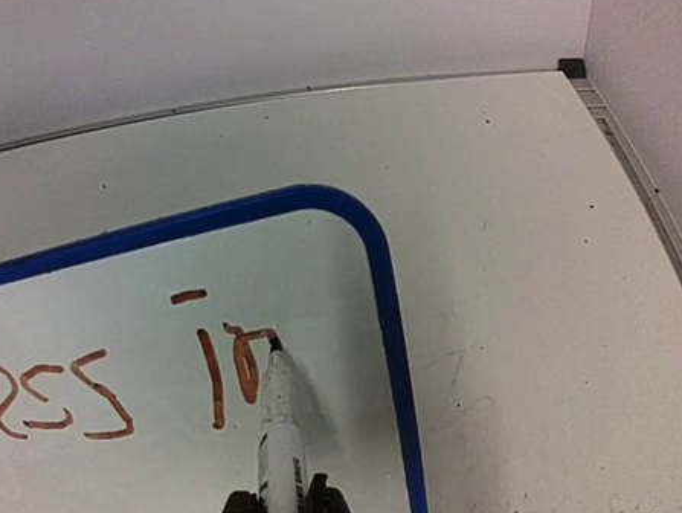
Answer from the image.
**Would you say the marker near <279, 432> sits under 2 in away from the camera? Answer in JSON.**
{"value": false}

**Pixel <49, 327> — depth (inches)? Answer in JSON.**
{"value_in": 5.2}

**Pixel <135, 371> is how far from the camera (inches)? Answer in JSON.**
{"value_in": 5.5}

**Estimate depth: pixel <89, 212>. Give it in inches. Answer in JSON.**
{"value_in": 17.4}

